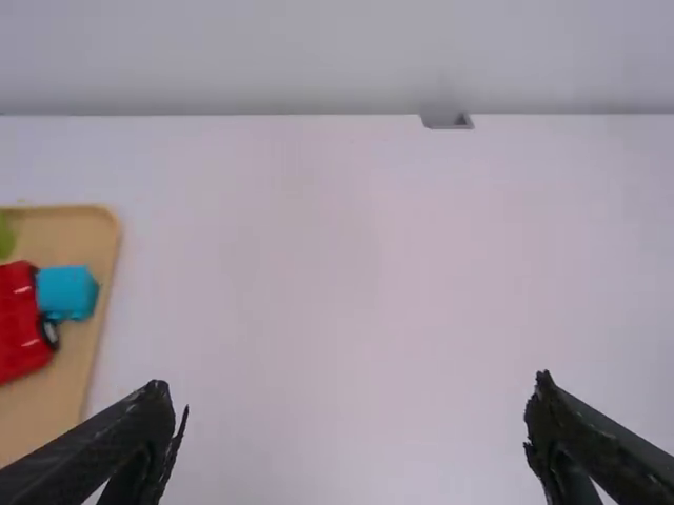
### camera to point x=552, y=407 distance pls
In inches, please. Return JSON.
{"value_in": 3.3}

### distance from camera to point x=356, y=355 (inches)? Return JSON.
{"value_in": 12.9}

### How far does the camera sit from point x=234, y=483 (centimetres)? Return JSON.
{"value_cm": 26.8}

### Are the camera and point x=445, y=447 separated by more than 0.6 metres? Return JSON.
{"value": false}

